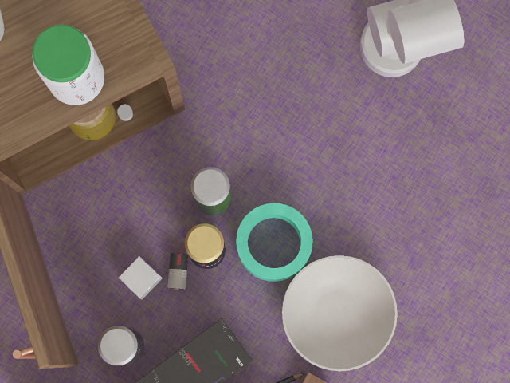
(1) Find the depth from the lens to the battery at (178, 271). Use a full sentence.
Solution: The battery at (178, 271) has a depth from the camera of 1.95 m.
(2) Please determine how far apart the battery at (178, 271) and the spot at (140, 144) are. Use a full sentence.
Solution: As the crow flies, the battery at (178, 271) to the spot at (140, 144) is 0.20 m.
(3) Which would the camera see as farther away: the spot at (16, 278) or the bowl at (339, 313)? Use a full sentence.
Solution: Between the spot at (16, 278) and the bowl at (339, 313), the object deeper in the scene is the bowl at (339, 313).
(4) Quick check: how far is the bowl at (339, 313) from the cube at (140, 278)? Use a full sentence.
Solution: The segment joining the bowl at (339, 313) and the cube at (140, 278) has a length of 0.29 m.
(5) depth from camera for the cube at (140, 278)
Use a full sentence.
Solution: In camera coordinates, the cube at (140, 278) has a depth of 1.93 m.
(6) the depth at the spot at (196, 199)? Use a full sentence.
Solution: The camera sees the spot at (196, 199) at a depth of 1.86 m.
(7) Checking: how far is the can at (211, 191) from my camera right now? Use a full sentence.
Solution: The camera sees the can at (211, 191) at a depth of 1.85 m.
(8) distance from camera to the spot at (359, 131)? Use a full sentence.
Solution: The spot at (359, 131) appears at a camera distance of 2.00 m.
